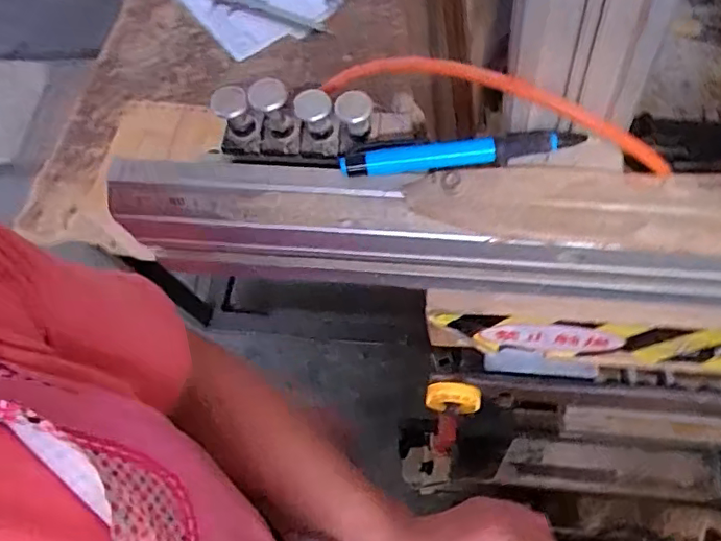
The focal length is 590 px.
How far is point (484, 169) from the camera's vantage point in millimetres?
294

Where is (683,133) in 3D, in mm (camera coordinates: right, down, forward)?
(306, -130, 515)

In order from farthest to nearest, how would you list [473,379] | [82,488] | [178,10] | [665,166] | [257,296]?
1. [257,296]
2. [178,10]
3. [473,379]
4. [665,166]
5. [82,488]

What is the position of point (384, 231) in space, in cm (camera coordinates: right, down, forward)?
(1.3, -2.0, 30.3)

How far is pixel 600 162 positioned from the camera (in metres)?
0.290

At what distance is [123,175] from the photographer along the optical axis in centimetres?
31.8

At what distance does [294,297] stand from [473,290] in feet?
3.338

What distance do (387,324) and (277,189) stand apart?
40.97 inches

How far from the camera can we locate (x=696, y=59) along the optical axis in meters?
0.740

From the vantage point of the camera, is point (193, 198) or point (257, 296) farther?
point (257, 296)

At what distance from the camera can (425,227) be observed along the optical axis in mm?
296

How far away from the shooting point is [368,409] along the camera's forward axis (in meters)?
1.416

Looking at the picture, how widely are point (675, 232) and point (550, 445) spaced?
0.656 metres

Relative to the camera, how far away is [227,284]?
1.340 m

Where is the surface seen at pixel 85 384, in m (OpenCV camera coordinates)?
(-0.118, 0.050, 0.277)

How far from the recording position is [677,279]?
0.305 metres

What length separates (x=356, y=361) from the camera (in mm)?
1372

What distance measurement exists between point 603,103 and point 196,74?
840 millimetres

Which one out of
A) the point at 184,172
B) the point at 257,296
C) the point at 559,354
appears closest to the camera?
the point at 184,172

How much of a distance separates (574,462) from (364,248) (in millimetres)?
682

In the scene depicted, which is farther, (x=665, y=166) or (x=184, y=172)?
(x=184, y=172)

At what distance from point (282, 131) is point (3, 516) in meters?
0.195

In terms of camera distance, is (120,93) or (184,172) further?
(120,93)
